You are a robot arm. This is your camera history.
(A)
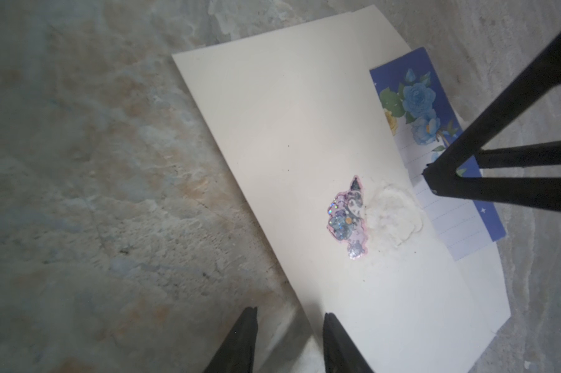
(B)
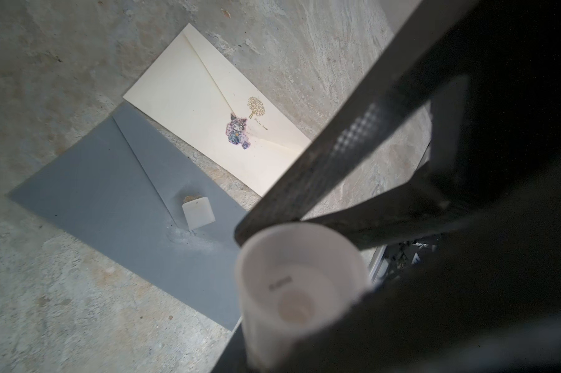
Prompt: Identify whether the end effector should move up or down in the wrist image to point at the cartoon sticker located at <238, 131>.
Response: Up.

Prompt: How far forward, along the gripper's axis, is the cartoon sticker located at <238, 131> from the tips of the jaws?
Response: 20.0cm.

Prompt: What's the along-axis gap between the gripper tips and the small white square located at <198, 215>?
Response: 13.1cm.

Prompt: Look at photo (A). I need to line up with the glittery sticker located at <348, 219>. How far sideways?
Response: 3.3cm right.

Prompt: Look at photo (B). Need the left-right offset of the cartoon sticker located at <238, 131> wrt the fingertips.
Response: 5.9cm left.

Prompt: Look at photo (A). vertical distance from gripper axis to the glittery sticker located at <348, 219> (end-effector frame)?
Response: 2.8cm up.

